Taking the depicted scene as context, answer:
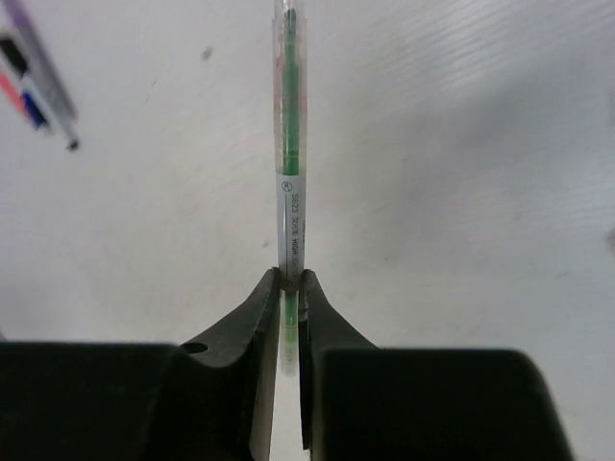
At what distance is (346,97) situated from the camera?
21.7 centimetres

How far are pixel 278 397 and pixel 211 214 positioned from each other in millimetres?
201

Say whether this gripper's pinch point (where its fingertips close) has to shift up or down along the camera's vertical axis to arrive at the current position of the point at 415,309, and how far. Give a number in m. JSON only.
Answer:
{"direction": "down", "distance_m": 0.034}

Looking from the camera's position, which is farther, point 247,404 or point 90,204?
point 90,204

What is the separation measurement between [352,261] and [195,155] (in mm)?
143

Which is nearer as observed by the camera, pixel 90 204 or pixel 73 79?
pixel 73 79

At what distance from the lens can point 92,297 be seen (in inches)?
18.18

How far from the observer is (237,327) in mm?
88

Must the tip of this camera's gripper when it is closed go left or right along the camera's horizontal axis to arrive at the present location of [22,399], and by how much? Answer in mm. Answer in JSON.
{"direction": "left", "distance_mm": 18}

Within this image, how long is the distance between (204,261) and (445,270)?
0.206 meters

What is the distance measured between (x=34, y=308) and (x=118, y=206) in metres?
0.340

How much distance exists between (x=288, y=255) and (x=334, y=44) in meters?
0.135

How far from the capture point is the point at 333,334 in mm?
85

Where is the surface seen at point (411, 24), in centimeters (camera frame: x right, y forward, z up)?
(5.2, 18.7, 10.6)

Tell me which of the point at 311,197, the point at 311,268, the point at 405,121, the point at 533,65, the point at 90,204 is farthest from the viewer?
the point at 90,204

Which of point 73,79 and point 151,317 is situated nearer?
point 73,79

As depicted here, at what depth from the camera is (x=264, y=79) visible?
234mm

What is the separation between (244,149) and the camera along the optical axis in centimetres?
26.4

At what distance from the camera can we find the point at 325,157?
24.0 cm

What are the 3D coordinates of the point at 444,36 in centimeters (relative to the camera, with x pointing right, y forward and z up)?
(6.7, 18.3, 9.8)

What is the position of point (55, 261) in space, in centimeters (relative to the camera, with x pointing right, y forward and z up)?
(-31.5, 46.4, -3.2)

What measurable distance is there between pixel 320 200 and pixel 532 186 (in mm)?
125

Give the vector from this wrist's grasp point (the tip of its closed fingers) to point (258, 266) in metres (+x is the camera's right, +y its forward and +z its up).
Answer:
(-0.034, 0.160, -0.008)

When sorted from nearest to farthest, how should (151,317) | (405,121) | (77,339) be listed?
(405,121) → (151,317) → (77,339)

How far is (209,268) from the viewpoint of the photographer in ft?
1.110

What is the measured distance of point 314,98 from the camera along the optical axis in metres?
0.226

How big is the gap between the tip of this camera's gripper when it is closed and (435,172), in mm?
115
